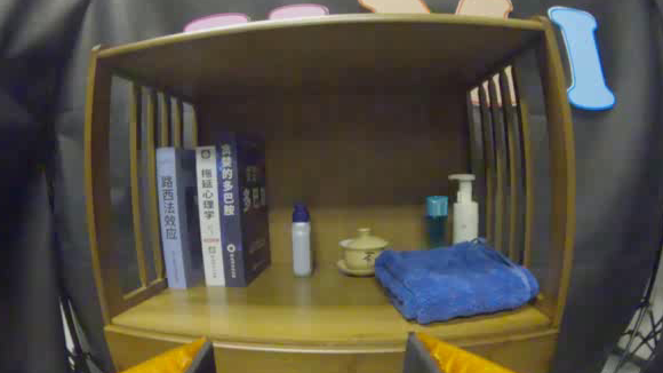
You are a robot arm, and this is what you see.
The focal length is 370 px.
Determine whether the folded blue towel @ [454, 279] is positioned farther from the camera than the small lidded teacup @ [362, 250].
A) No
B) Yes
A) No
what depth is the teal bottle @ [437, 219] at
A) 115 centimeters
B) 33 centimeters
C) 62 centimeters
C) 62 centimeters
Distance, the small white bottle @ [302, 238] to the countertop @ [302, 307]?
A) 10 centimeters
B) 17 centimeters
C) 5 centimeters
B) 17 centimeters
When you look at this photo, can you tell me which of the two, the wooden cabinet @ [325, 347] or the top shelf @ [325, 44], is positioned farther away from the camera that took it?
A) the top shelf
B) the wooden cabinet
A) the top shelf
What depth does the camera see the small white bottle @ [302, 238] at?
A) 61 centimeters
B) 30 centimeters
A) 61 centimeters
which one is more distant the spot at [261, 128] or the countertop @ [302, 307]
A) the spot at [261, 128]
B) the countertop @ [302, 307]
A) the spot at [261, 128]
